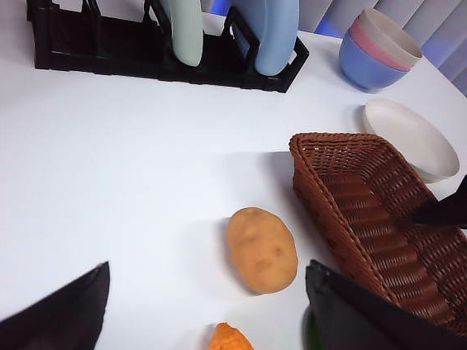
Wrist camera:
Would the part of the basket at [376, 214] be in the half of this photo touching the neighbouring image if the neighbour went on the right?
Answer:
yes
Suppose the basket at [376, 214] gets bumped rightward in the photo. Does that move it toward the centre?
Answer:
no
